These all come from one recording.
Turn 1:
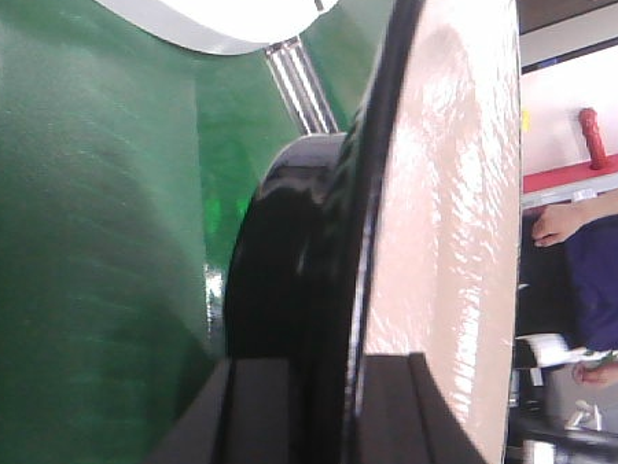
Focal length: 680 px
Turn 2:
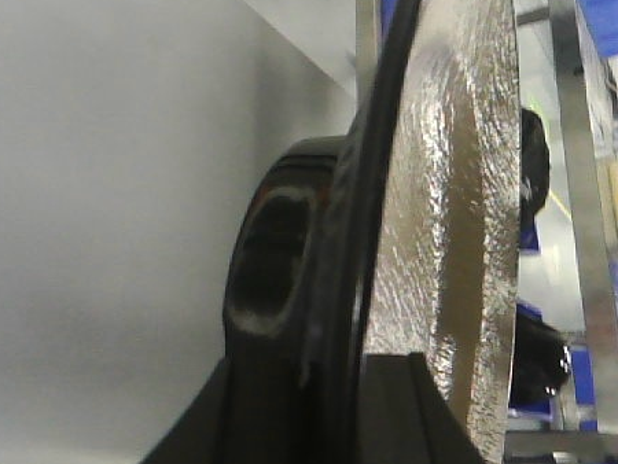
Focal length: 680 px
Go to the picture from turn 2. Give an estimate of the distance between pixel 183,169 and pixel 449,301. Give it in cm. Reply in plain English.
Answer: roughly 148.6 centimetres
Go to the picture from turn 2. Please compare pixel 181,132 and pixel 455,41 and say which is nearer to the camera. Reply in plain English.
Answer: Pixel 455,41, by the look of it.
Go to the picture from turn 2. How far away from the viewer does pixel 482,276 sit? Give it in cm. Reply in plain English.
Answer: About 25.5 centimetres from the camera.
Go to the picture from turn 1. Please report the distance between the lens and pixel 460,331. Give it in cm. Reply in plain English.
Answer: 24.7 centimetres, roughly.
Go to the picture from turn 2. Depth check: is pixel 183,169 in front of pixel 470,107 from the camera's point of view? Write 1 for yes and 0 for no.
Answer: 0
